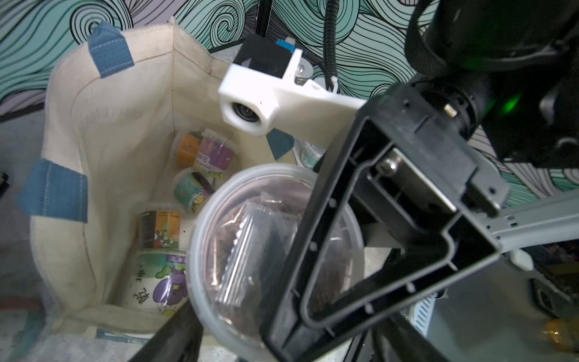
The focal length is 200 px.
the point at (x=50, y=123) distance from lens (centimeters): 15.9
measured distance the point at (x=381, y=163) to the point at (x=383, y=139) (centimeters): 0.8
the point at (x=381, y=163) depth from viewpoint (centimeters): 7.4
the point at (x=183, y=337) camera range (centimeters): 7.4
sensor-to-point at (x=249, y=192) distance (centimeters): 9.0
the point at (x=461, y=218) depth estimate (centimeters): 7.0
